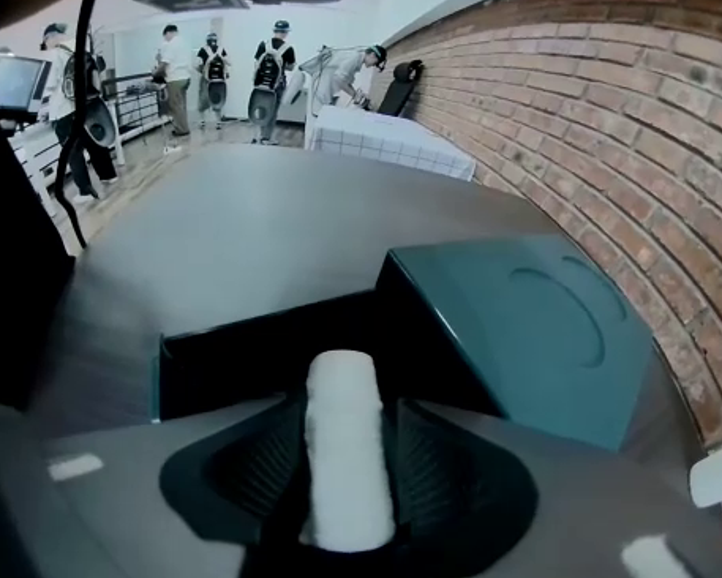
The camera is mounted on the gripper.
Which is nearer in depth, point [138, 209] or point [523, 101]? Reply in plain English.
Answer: Of point [138, 209] and point [523, 101], nearest the camera position is point [138, 209].
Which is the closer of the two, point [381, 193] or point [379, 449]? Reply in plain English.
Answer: Between point [379, 449] and point [381, 193], the nearer to the camera turns out to be point [379, 449].
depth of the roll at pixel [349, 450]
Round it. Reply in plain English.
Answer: From where the picture was taken, the roll at pixel [349, 450] is about 9 centimetres away.
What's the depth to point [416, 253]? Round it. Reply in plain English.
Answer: Along the camera's viewing axis, point [416, 253] is 14 centimetres out.
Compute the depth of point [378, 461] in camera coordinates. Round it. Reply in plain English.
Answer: Point [378, 461] has a depth from the camera of 9 centimetres.
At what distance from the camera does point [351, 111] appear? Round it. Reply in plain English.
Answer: From where the picture was taken, point [351, 111] is about 111 centimetres away.
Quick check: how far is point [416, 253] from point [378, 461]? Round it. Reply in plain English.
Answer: Straight-line distance, point [416, 253] to point [378, 461]: 11 centimetres.
